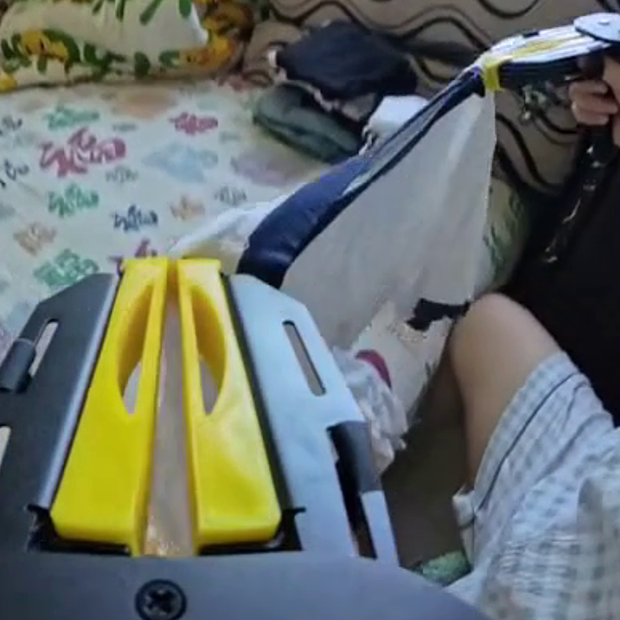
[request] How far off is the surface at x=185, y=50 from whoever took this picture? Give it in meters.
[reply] Around 1.029 m.
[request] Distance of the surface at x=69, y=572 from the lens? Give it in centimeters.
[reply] About 4.7 cm from the camera.
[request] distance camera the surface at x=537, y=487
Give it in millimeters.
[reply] Around 419 mm.
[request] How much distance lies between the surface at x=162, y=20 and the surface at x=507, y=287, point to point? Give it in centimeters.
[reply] Around 103.7 cm, point to point.
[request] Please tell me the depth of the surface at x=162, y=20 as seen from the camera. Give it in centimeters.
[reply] Roughly 96.0 cm from the viewpoint.
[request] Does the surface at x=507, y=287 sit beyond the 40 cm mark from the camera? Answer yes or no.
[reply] Yes
